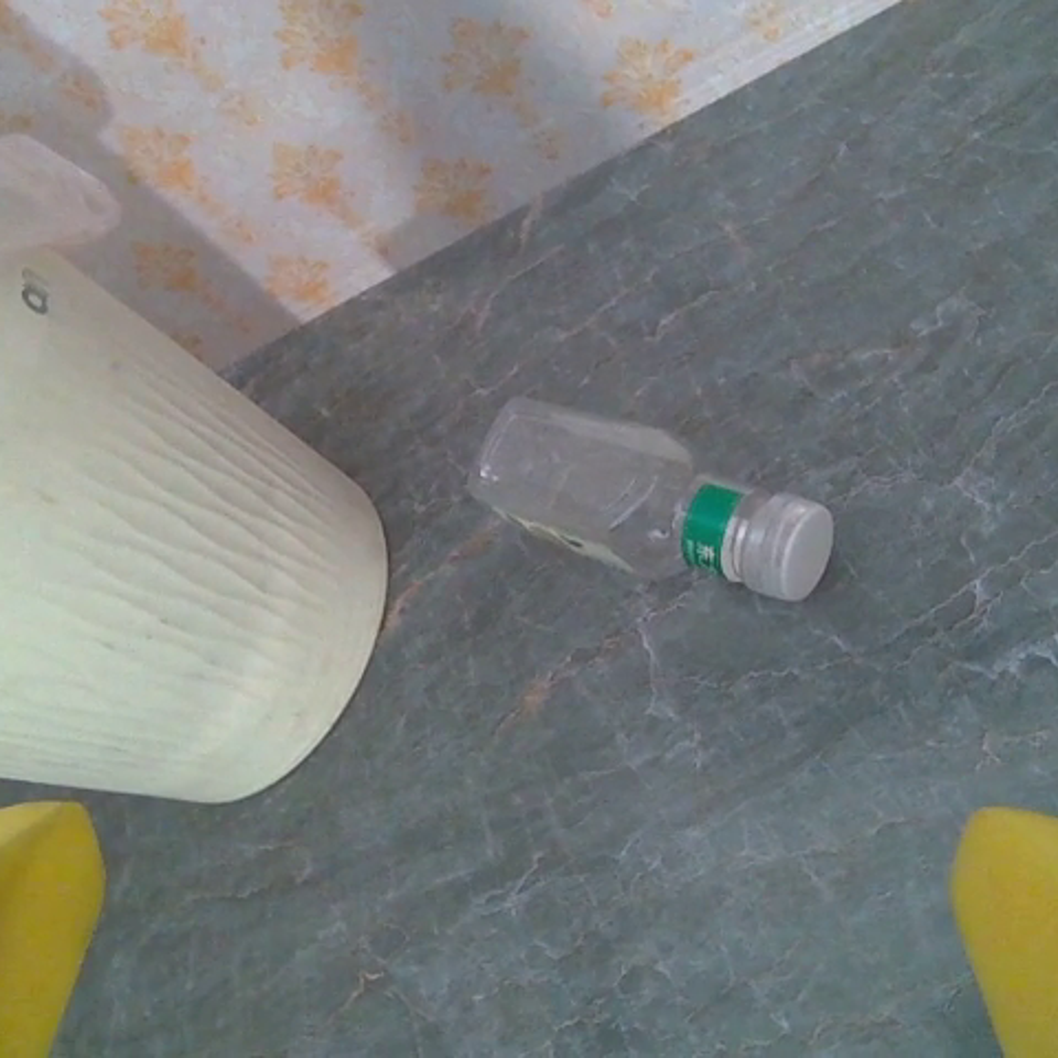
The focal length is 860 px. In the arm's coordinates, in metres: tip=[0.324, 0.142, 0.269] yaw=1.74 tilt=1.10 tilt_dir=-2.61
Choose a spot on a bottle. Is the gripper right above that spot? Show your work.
Bottle: pixel (611, 490)
Where the gripper would land: (979, 966)
Error right in the picture ≈ -0.090 m
Error up in the picture ≈ 0.181 m
Picture right, in the arm's axes = (cos(yaw), sin(yaw)) = (cos(1.74), sin(1.74)) = (-0.168, 0.986)
Picture up, in the arm's axes = (-sin(yaw), cos(yaw)) = (-0.986, -0.168)
Move = error right * picture right + error up * picture up = -0.090 * (-0.168, 0.986) + 0.181 * (-0.986, -0.168) = (-0.163, -0.119) m
Goal = tip + move = (0.324, 0.142) + (-0.163, -0.119) = (0.161, 0.023) m
Length of the move = sqrt((-0.163)^2 + (-0.119)^2) = 0.202 m
Lined up (within 0.02 m)? 0.202 >= 0.02, so no
